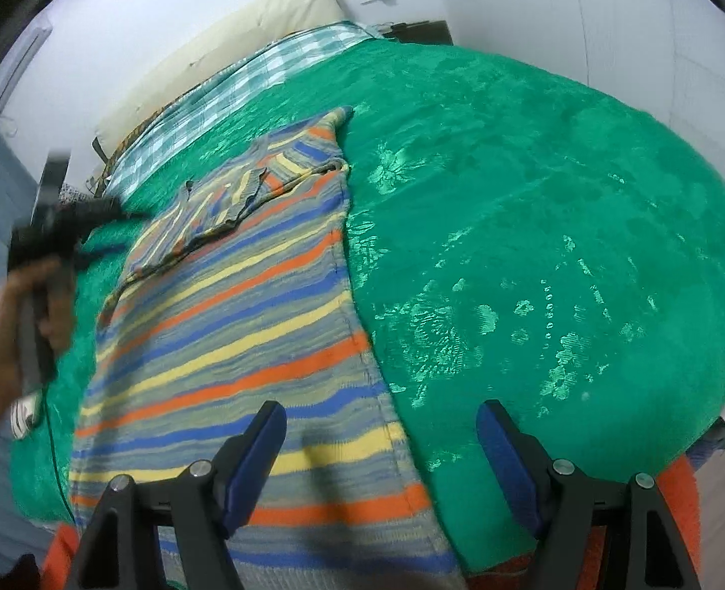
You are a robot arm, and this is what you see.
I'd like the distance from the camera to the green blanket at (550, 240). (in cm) 14.7
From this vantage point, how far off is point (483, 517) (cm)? 9.1
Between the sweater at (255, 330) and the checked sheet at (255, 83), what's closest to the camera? sweater
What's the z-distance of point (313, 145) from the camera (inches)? 12.6
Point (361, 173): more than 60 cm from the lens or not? Nope
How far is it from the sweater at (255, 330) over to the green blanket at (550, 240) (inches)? 7.3
